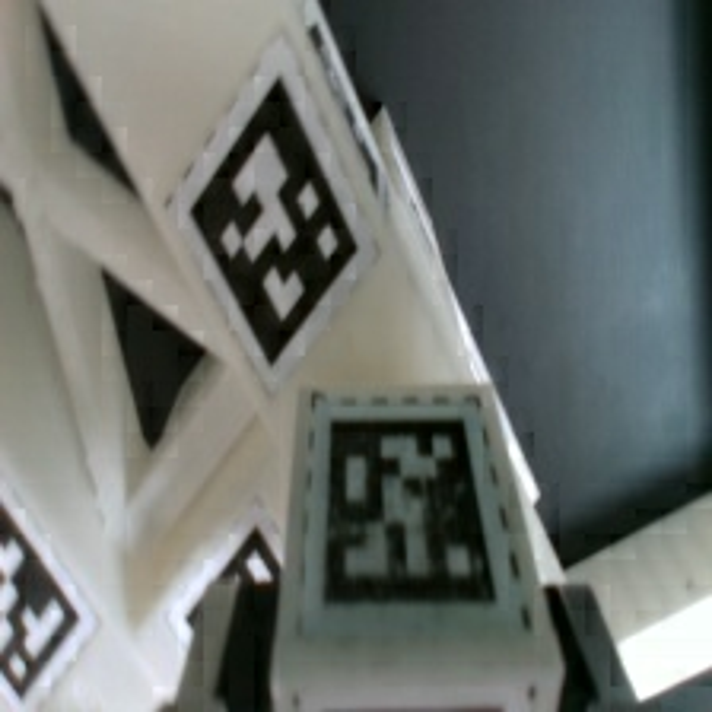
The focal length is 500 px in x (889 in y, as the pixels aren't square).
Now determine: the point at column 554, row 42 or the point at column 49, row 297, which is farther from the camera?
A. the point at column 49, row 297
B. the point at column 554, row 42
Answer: B
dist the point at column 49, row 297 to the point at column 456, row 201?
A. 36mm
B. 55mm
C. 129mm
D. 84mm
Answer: C
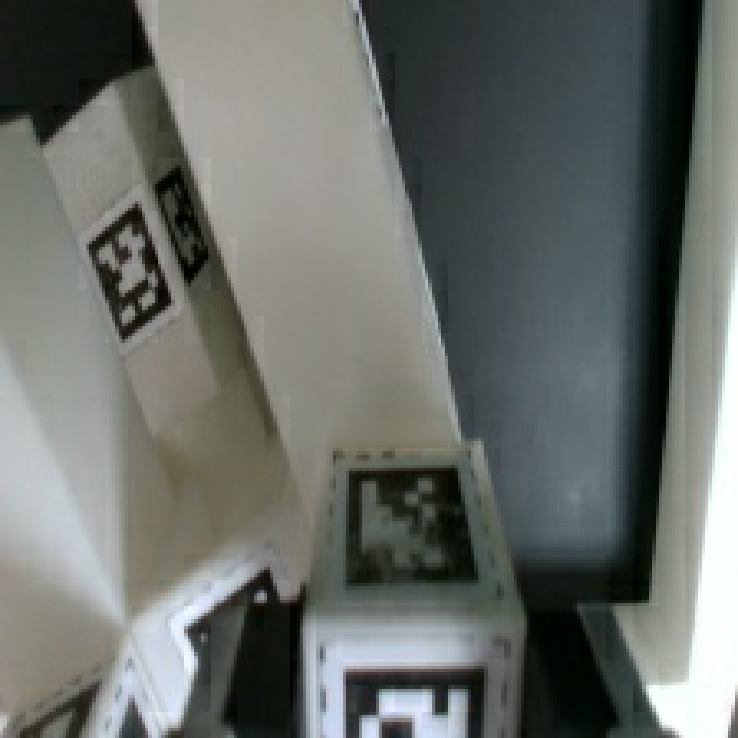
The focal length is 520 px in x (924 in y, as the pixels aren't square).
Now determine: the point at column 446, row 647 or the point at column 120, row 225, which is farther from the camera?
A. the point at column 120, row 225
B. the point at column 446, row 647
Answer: A
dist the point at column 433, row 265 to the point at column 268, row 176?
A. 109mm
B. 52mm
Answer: A
